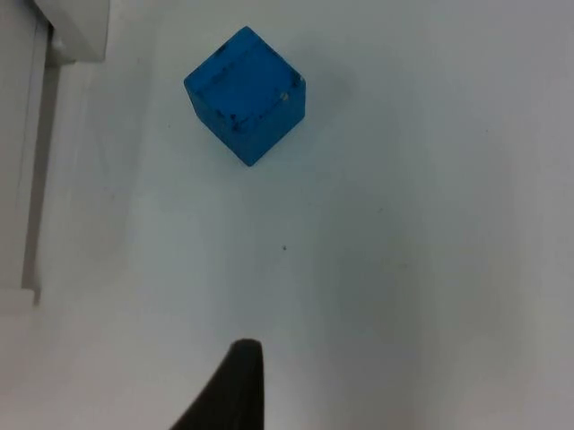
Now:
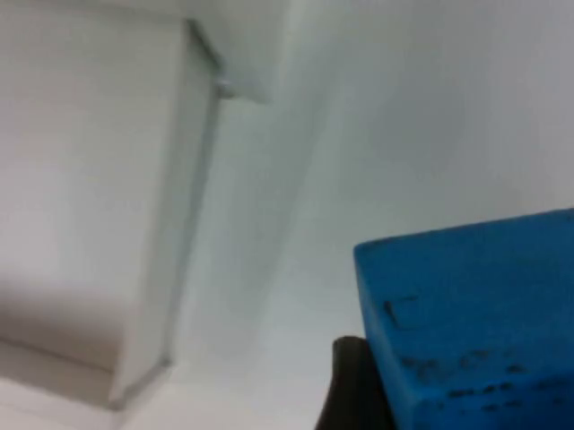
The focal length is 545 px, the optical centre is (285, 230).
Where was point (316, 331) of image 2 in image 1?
[175, 236]
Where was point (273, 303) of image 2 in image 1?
[134, 221]
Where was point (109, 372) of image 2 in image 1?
out of view
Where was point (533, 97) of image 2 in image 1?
[316, 19]
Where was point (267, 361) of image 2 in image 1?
[136, 271]
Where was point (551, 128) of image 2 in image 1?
[335, 39]
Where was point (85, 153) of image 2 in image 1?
out of view
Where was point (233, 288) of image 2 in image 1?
[96, 216]
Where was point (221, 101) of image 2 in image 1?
[63, 67]
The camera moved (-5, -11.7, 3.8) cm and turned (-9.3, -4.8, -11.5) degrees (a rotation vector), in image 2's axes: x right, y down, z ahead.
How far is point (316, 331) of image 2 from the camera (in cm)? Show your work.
Same point in image 1: (175, 236)
Lens distortion: small
With the camera's turn undone = (175, 236) rotated by (9.3, 4.8, 11.5) degrees = (230, 130)
Parallax in y = 130 − 331 = -201 px
Pixels from centre = 130 − 230 = -100 px
Depth = (focal length × move down − pixels from centre × move ahead) / parallax = (545 × (-11.7) − (-100) × 3.8) / (-201) = (-6376.5 − (-380)) / (-201) = -5996.5 / (-201) = 29.8 cm
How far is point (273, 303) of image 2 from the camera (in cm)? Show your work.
Same point in image 1: (134, 221)
Lens distortion: small
With the camera's turn undone = (134, 221) rotated by (9.3, 4.8, 11.5) degrees = (193, 107)
Parallax in y = 107 − 303 = -196 px
Pixels from centre = 107 − 230 = -123 px
Depth = (focal length × move down − pixels from centre × move ahead) / parallax = (545 × (-11.7) − (-123) × 3.8) / (-196) = (-6376.5 − (-467.4)) / (-196) = -5909.1 / (-196) = 30.1 cm
